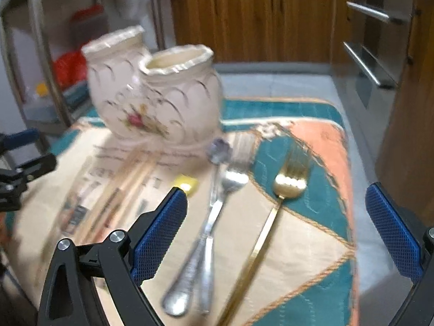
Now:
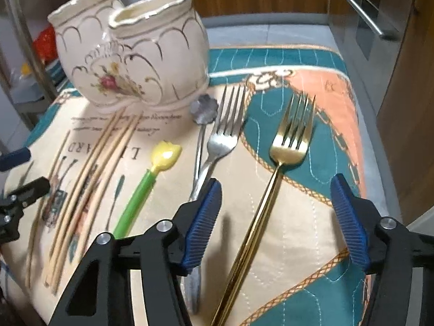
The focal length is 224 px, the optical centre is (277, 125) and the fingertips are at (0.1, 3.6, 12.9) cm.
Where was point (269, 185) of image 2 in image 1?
[271, 214]
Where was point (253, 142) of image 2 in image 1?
[260, 180]
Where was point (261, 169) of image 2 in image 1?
[266, 201]
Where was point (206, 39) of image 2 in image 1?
[222, 91]
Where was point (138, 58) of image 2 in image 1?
[166, 103]
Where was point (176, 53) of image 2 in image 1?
[198, 102]
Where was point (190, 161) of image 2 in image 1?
[205, 192]
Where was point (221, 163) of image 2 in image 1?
[233, 195]
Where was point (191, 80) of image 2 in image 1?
[209, 126]
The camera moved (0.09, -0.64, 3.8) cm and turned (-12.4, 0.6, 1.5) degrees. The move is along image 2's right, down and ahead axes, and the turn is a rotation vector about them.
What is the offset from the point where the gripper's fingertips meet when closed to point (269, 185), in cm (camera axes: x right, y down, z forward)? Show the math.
Same point in image 1: (271, 214)
Lens distortion: too large to triangulate
Depth ~ 14.2 cm
Right of the camera = (x - centre x) * depth / focal length = (269 - 277) * 14.2 / 224 = -0.5 cm
Down from the camera = (y - centre y) * depth / focal length = (185 - 125) * 14.2 / 224 = 3.8 cm
Offset = (right, down, depth) - fingertips = (-0.5, 3.8, 14.2) - (0.1, 3.6, 12.9) = (-0.6, 0.2, 1.3) cm
Between the fingers? maybe
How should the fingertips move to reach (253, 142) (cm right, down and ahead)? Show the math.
Same point in image 1: (260, 180)
Lens distortion: too large to triangulate
Depth ~ 17.0 cm
Right of the camera = (x - centre x) * depth / focal length = (253 - 277) * 17.0 / 224 = -1.8 cm
Down from the camera = (y - centre y) * depth / focal length = (142 - 125) * 17.0 / 224 = 1.3 cm
Offset = (right, down, depth) - fingertips = (-1.8, 1.3, 17.0) - (0.1, 3.6, 12.9) = (-1.9, -2.3, 4.1) cm
Between the fingers? no
